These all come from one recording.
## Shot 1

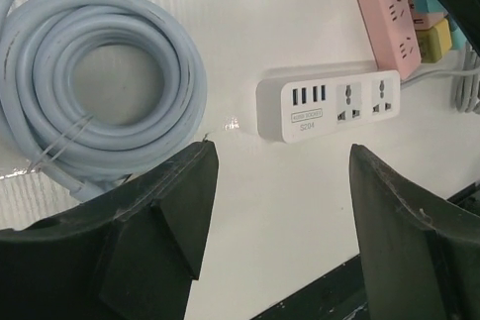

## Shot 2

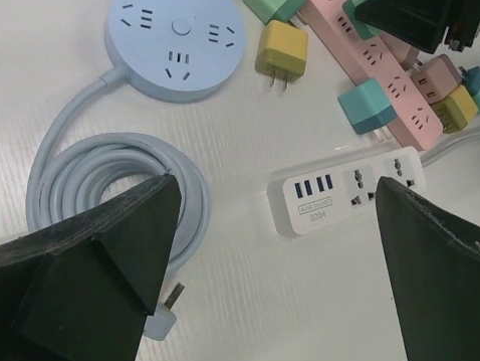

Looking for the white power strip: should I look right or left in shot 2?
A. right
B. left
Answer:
A
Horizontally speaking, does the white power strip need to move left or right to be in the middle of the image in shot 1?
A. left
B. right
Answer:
A
